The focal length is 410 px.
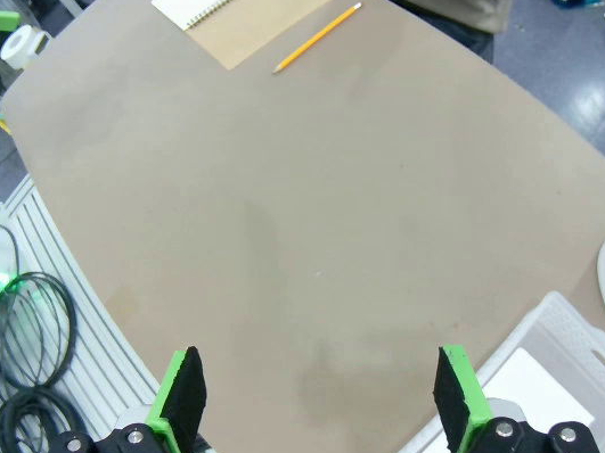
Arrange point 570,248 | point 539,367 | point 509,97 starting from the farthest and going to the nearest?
point 509,97 > point 570,248 > point 539,367

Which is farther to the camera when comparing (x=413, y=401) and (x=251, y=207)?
(x=251, y=207)

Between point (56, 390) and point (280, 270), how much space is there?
526mm

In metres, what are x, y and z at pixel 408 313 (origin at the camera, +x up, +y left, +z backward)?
(-0.093, -0.113, -0.427)

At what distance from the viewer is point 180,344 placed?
46.3cm

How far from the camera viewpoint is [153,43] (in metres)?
0.623

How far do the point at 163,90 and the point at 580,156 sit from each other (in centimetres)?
59.3

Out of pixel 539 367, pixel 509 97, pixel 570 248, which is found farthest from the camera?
pixel 509 97

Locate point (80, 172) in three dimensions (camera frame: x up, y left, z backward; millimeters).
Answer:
(85, 340, -569)

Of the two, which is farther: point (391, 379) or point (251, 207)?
point (251, 207)

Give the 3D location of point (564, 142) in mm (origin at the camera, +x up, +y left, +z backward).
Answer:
(111, -333, -449)

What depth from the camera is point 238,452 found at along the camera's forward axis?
41.4 centimetres

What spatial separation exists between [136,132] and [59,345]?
1.345 feet

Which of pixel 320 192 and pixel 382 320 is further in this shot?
pixel 320 192

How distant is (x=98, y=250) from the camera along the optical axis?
1.709 ft

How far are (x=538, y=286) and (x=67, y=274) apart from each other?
754 millimetres

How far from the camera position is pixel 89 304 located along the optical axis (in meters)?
0.656

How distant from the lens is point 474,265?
0.428m

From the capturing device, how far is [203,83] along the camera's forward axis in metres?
0.570

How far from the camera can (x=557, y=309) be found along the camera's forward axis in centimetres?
33.3

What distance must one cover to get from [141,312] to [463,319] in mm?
380

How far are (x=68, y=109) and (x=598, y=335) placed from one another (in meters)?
0.810

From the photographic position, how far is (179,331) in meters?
0.467
